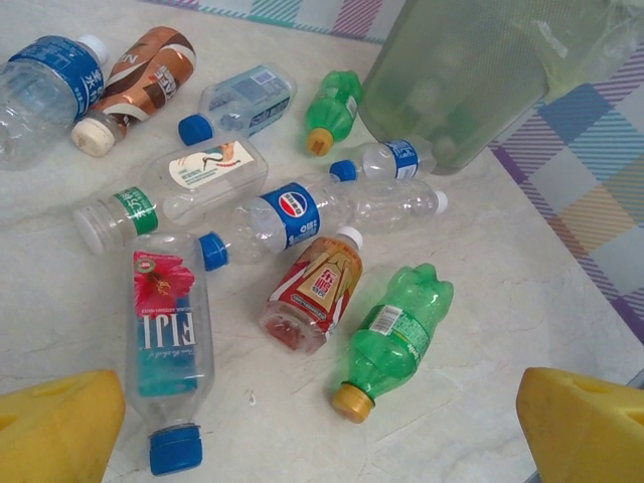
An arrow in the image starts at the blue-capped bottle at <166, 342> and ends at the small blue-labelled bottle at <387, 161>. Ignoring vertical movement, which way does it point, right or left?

Right

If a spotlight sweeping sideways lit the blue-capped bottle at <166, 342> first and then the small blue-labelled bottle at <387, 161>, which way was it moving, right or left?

Right

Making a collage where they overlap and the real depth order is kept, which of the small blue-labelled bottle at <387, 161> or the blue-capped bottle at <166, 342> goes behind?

The small blue-labelled bottle

